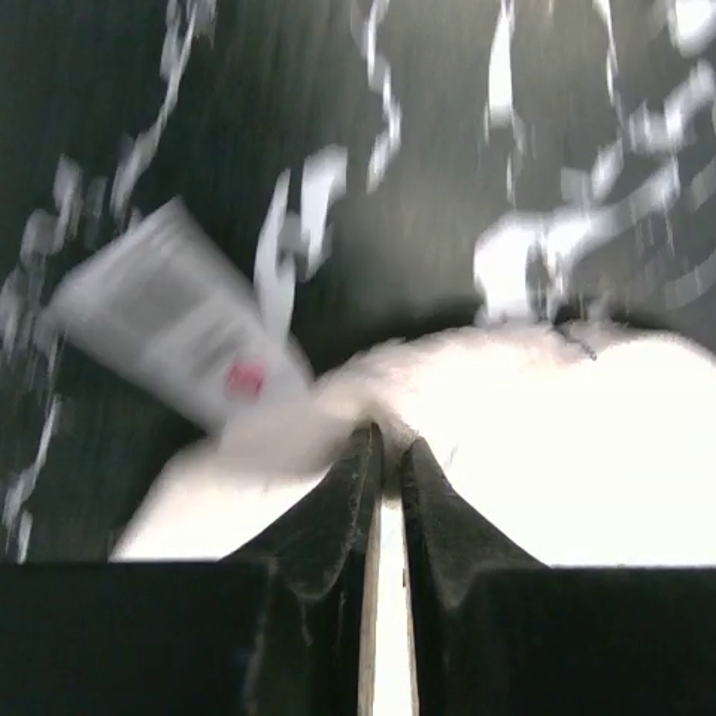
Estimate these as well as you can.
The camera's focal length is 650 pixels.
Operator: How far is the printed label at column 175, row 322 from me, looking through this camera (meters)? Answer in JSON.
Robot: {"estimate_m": 0.133}
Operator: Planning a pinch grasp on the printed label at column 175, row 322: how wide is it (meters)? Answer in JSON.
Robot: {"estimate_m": 0.047}
